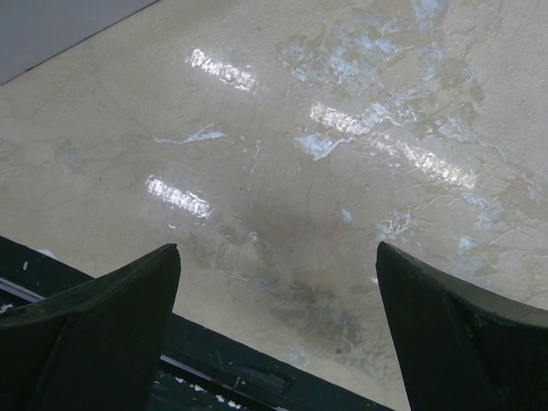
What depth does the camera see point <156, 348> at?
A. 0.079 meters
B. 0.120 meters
B

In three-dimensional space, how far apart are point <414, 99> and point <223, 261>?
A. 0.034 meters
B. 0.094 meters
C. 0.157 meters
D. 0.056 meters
C

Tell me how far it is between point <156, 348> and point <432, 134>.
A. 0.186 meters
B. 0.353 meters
A

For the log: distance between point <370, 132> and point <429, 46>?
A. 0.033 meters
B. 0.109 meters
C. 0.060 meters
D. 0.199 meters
C

